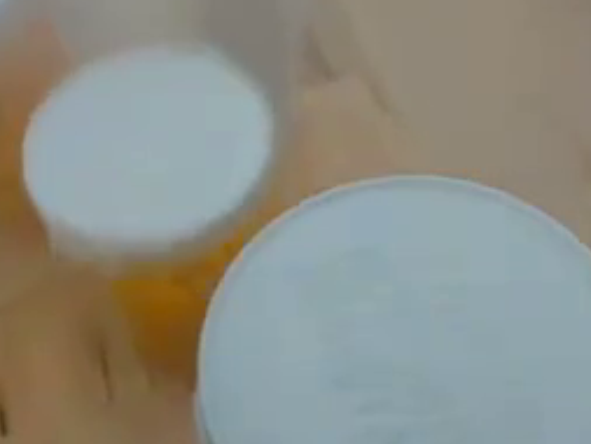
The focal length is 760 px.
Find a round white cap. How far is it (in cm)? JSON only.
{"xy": [148, 143], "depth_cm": 13.2}
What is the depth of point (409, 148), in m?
0.213
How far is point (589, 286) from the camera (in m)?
0.080
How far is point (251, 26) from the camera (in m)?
0.236
